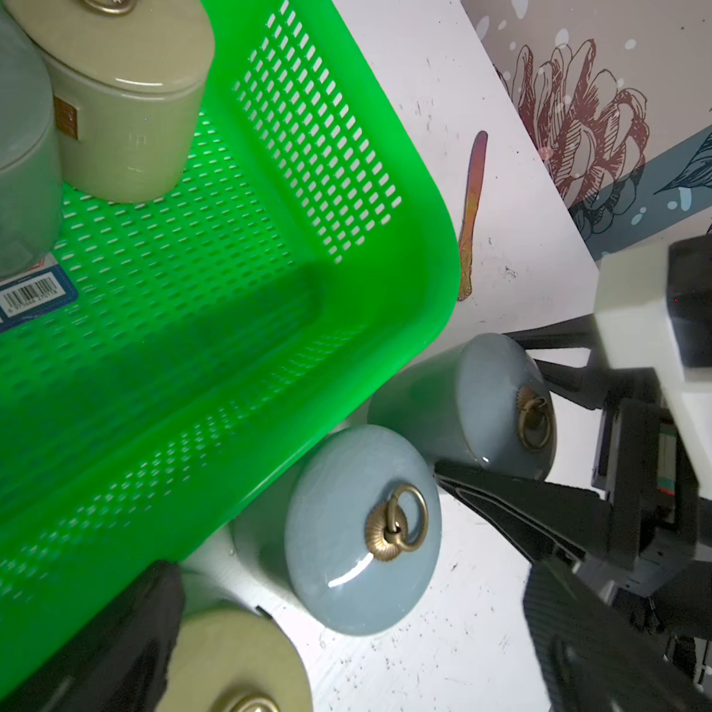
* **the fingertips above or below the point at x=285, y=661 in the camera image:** Above.
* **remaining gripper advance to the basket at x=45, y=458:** 83 millimetres.
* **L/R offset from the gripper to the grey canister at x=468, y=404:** 55 millimetres right.
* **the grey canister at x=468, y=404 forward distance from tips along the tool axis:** 102 millimetres.
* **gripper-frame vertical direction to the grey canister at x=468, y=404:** Down.
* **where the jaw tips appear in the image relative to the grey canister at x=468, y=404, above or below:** Below.
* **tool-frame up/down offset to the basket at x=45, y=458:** 39 millimetres down.
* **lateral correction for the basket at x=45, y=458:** 145 millimetres left.
